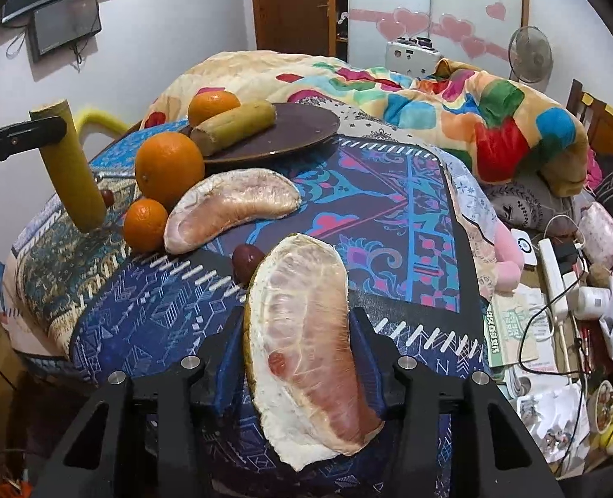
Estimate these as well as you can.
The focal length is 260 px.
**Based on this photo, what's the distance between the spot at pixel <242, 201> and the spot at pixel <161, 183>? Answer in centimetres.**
About 6 cm

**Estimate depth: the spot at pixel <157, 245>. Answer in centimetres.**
About 15 cm

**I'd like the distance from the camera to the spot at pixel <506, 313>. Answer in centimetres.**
About 30 cm

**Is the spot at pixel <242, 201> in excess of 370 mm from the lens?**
No

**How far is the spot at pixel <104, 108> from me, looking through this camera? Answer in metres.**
About 0.89 m

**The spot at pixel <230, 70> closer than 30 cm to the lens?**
No

